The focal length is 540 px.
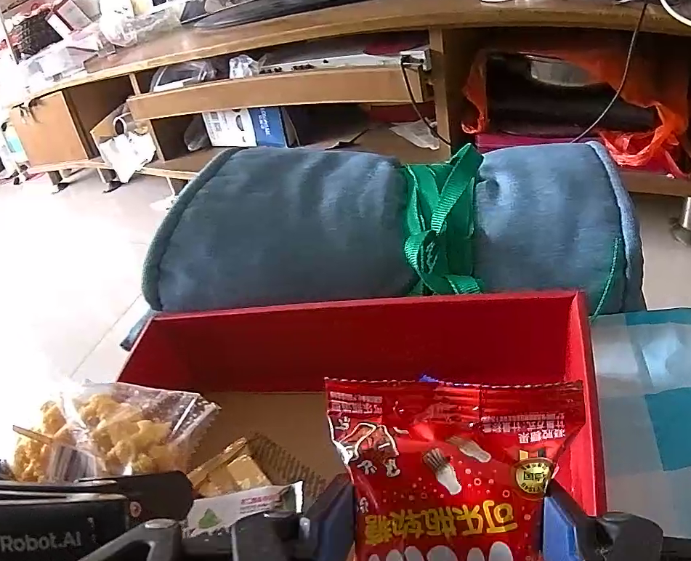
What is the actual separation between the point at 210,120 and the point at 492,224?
3.037 ft

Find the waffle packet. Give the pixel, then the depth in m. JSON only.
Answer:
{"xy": [112, 426], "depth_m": 0.188}

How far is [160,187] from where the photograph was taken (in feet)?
4.592

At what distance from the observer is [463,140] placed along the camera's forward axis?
0.842 m

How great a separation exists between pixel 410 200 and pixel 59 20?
5.086ft

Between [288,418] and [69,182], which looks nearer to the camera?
[288,418]

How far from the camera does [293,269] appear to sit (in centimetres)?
35.6

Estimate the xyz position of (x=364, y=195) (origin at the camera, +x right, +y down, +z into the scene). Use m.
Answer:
(0.013, -0.064, 0.402)

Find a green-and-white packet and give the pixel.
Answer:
(243, 506)

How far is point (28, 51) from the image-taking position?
1.459 metres

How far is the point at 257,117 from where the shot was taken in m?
1.048

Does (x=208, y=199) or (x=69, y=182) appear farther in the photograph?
(x=69, y=182)

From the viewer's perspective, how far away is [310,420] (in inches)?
13.27

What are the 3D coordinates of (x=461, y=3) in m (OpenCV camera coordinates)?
(0.154, -0.423, 0.728)

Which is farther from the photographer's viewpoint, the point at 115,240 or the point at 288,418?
the point at 115,240

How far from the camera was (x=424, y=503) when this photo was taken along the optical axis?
0.398 feet

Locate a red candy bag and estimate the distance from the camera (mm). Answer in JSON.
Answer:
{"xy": [453, 498], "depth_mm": 120}

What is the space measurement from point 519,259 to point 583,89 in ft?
1.822

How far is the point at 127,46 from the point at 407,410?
4.648 feet

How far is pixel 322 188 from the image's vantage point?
16.26 inches
